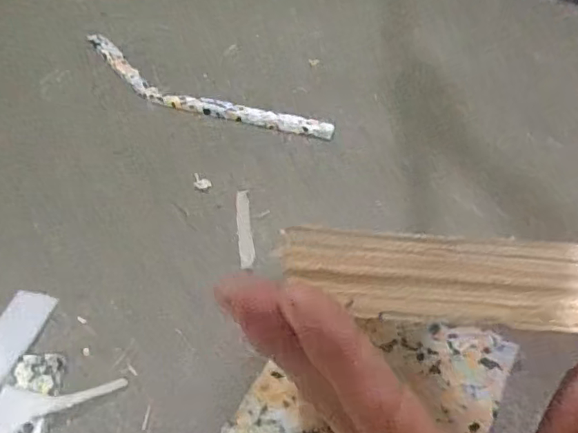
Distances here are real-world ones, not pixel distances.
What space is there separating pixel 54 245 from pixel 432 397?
0.500 meters

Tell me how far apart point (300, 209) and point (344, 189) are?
0.073 metres

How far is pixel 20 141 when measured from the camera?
32.95 inches

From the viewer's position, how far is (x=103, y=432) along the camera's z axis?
0.554m

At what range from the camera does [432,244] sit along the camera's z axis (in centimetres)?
16.9

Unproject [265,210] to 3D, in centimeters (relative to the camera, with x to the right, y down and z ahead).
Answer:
(-3.1, -0.8, 74.7)

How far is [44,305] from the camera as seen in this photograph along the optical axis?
2.117 ft

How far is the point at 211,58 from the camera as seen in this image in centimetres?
97.9

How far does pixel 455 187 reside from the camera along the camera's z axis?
777mm

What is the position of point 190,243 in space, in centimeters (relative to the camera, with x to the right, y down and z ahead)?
(-12.9, 3.5, 71.9)

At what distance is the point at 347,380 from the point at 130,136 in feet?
2.449

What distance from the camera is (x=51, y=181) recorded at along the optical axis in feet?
2.597

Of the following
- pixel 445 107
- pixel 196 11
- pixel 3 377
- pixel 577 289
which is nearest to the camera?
pixel 577 289

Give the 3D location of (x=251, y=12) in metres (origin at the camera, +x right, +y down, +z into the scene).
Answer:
(-0.074, -0.400, 1.078)

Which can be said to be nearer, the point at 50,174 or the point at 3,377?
the point at 3,377

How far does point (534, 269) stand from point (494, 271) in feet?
0.040

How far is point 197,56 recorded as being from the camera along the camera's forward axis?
97.8cm

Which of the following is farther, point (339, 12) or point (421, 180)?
point (339, 12)

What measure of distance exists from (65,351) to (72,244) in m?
0.166

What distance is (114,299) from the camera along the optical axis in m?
0.659

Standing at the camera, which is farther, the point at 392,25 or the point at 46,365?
the point at 392,25

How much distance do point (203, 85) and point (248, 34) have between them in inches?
6.72

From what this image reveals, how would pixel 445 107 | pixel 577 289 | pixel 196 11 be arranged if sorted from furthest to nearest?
pixel 196 11, pixel 445 107, pixel 577 289
